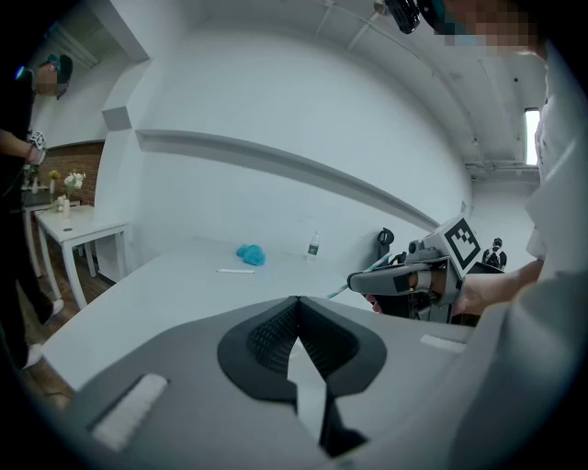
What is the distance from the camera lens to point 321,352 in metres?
0.07

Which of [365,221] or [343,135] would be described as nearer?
[343,135]

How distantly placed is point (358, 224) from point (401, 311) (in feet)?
4.03

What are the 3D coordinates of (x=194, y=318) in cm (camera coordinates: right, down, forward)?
(-26.6, 22.6, 28.1)

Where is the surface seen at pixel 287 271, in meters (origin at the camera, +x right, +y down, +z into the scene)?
(-0.047, 0.209, 0.739)

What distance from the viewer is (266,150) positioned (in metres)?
0.92

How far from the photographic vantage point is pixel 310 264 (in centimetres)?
91.6

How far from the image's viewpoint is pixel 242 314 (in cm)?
7.2

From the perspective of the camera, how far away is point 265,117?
811mm

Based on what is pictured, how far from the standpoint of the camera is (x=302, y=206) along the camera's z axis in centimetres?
113.9

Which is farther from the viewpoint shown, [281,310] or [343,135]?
[343,135]

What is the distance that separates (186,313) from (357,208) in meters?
1.39

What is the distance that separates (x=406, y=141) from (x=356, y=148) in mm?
760

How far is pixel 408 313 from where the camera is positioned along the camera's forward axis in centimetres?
16.5

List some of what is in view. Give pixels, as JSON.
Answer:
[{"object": "straw", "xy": [342, 288]}]

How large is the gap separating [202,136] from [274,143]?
0.55 meters

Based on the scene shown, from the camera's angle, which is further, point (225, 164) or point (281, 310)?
point (225, 164)

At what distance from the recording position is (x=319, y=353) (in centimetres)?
7.5
